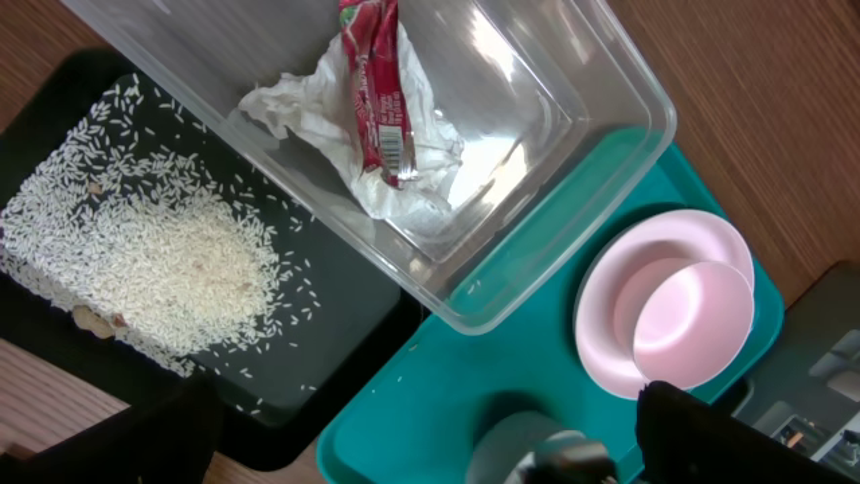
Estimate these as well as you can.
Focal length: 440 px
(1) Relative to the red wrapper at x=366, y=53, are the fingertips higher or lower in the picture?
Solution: In the picture, the fingertips appear lower than the red wrapper at x=366, y=53.
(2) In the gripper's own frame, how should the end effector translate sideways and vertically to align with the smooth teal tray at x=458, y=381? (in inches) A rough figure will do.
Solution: Shift 1in to the right and 8in down.
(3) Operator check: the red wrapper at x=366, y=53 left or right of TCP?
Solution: Should be left.
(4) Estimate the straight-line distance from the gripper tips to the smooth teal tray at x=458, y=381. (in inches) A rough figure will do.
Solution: Roughly 12in.
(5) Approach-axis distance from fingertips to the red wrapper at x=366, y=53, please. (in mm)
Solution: Estimated 218mm.
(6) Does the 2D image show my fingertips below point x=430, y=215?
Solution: Yes.
